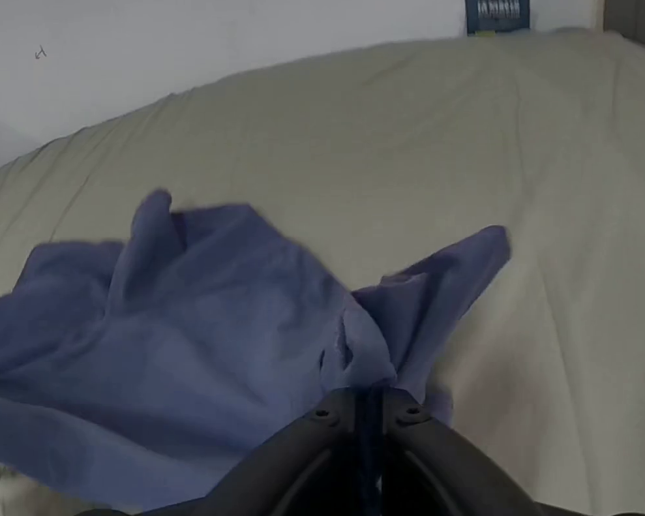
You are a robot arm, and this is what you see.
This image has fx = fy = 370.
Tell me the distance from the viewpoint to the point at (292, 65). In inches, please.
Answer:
29.2 in
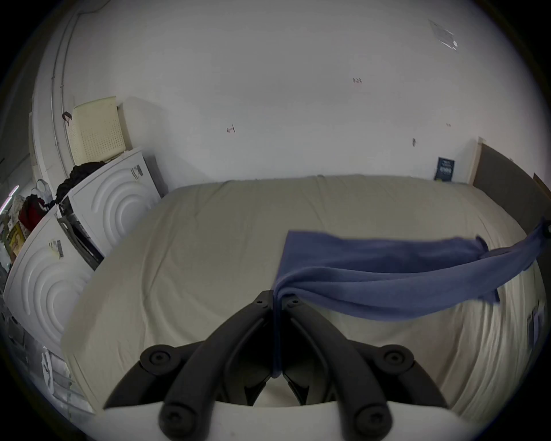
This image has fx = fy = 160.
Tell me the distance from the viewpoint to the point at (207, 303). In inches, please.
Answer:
11.3 in
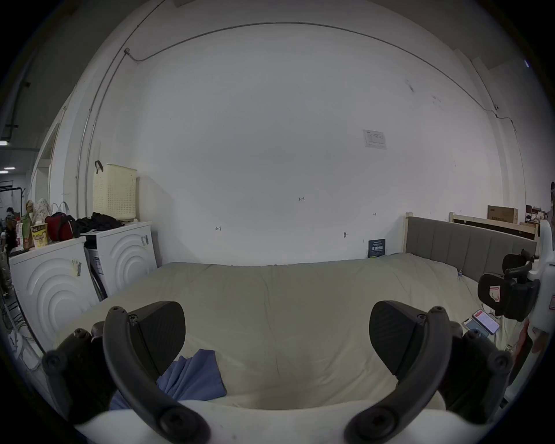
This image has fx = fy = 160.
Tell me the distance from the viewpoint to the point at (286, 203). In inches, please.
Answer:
46.5 in
